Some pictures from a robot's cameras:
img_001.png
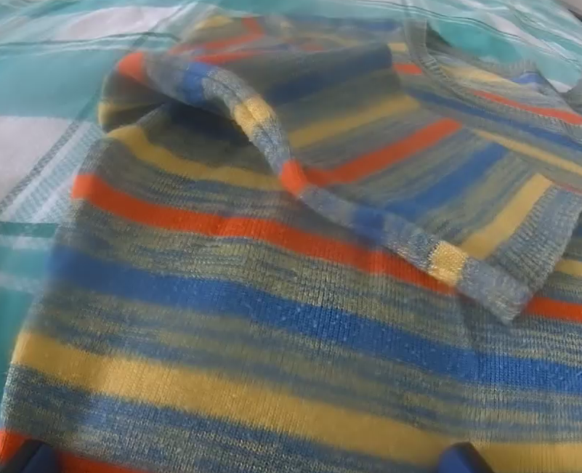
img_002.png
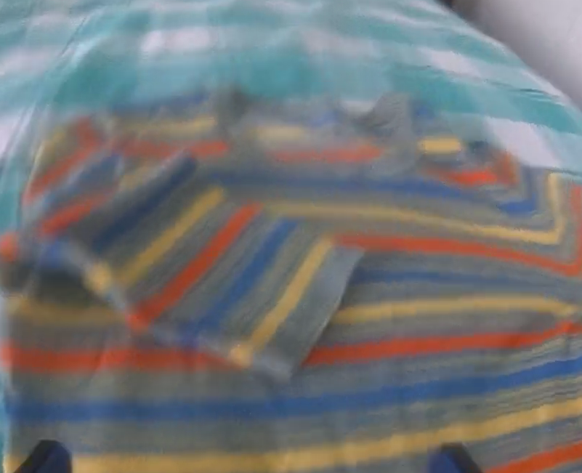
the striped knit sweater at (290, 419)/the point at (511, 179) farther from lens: the point at (511, 179)
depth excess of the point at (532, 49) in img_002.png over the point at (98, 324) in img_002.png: 114 centimeters
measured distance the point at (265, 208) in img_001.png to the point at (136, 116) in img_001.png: 7 centimeters
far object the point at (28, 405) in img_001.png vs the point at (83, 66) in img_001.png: the point at (83, 66) in img_001.png
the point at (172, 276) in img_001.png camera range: 12 centimeters
